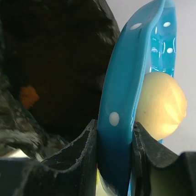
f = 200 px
Which is farther away in this picture, the plate at (132,74) or the dumpling at (160,103)? Answer in a sentence.
=> Seen from the camera, of the plate at (132,74) and the dumpling at (160,103) the further one is the dumpling.
which is deeper point (114,130) or point (74,12)
Answer in a sentence.
=> Checking point (114,130) against point (74,12), the farther from the camera turns out to be point (74,12).
Could you estimate how far point (84,86) is from the camera in mm? Answer in a sentence.
=> Point (84,86) lies at roughly 382 millimetres from the camera.
distance from the plate at (132,74) to point (153,52) in mm? Answer in a sentence.
=> The distance of the plate at (132,74) from point (153,52) is about 132 millimetres.
